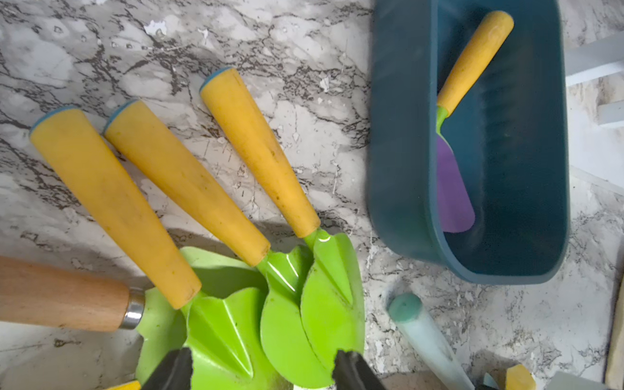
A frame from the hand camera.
Relative to the camera, pixel (351,142) sits at a depth of 252 mm.
The straight-line distance between pixel (77,253) and pixel (496,291) is 363 mm.
The distance separating pixel (587,5) and pixel (351,142) is roughly 501 mm.
Pixel (587,5) lies at roughly 523 mm from the camera.
When pixel (77,253) and pixel (288,259) are compared by distance to the camera, the closer is pixel (77,253).
From the viewpoint of this photo, pixel (496,291) is 350 mm away.
The depth of pixel (314,369) is 197 mm.
